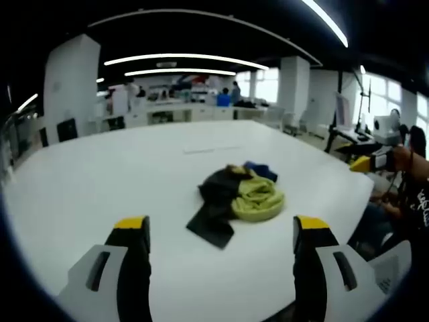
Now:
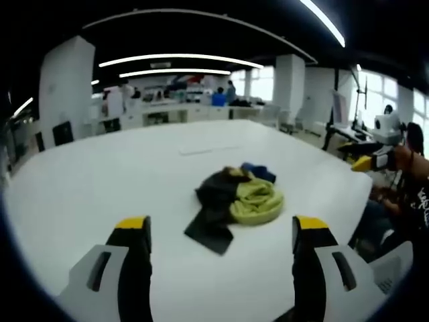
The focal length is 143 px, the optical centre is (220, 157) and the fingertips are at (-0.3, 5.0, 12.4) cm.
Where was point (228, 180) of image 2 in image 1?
[230, 177]
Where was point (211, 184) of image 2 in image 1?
[214, 181]
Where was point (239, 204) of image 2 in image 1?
[241, 200]
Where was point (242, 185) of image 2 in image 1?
[244, 182]
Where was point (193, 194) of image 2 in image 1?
[196, 190]
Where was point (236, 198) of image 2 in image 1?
[238, 195]
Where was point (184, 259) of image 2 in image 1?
[185, 253]
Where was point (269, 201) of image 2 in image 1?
[270, 199]
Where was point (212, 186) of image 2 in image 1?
[215, 182]
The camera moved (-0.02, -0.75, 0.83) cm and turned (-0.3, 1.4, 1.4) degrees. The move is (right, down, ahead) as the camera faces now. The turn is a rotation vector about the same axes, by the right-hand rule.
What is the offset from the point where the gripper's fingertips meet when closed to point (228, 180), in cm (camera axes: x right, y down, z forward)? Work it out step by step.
In image 1: (230, 177)
Lens distortion: small
With the camera's turn undone = (230, 177) rotated by (0.3, -1.4, -1.4) degrees = (227, 176)
Shift in y = 176 - 180 = -4 px, too small to triangulate
Estimated depth: about 32.8 cm
Right of the camera: about 1.9 cm
Down from the camera: about 5.1 cm
From the fingertips = (right, down, depth) - fingertips = (1.9, 5.1, 32.8) - (-0.3, 5.0, 12.4) = (2.2, 0.1, 20.4) cm
Would the fingertips close on that exact spot? no
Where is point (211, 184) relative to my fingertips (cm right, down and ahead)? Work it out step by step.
In image 1: (214, 181)
Lens distortion: small
With the camera's turn undone = (214, 181) rotated by (0.3, -1.4, -1.4) degrees = (211, 180)
Shift in y = 180 - 184 = -4 px, too small to triangulate
Estimated depth: about 31.0 cm
Right of the camera = (x - centre x) * depth / focal length = (211 - 220) * 31.0 / 143 = -2.0 cm
Down from the camera = (y - centre y) * depth / focal length = (184 - 157) * 31.0 / 143 = 5.9 cm
From the fingertips = (right, down, depth) - fingertips = (-2.0, 5.9, 31.0) - (-0.3, 5.0, 12.4) = (-1.7, 0.9, 18.6) cm
Would the fingertips close on that exact spot? no
